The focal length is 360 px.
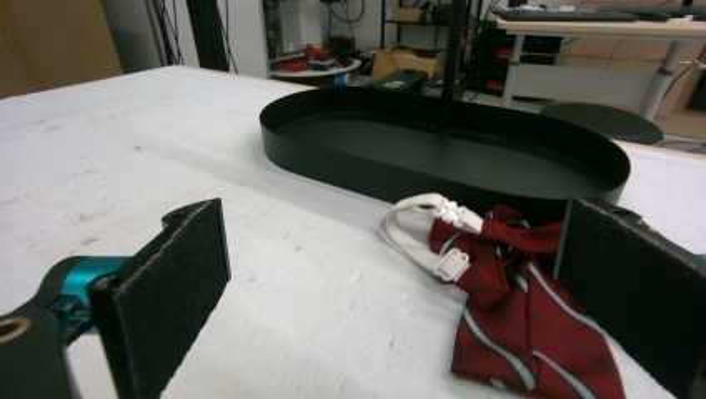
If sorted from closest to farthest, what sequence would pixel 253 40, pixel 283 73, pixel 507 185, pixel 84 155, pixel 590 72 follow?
pixel 507 185
pixel 84 155
pixel 590 72
pixel 253 40
pixel 283 73

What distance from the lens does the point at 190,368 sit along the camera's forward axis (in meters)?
0.146

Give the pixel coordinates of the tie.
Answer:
[515, 316]

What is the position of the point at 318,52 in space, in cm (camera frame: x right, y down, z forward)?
(-27.7, -121.4, 298.4)

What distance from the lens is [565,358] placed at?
0.145 metres

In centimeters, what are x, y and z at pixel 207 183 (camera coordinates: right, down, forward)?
(-11.1, -1.2, 27.6)

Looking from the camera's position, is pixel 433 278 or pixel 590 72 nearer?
pixel 433 278

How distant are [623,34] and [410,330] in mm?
1396

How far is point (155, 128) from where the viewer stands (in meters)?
0.377

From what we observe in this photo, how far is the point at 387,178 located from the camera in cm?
24.2

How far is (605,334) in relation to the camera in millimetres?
157

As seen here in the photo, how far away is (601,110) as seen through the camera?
3.648 ft

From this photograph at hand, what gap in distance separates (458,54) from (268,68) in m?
2.611

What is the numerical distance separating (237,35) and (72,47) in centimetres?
96.5

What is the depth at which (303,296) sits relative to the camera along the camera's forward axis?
178mm

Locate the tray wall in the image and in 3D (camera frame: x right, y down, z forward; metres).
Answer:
[350,163], at (-0.001, -0.025, 0.253)

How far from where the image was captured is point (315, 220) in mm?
234

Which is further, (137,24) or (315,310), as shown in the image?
(137,24)

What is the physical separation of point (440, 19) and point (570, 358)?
128.29 inches
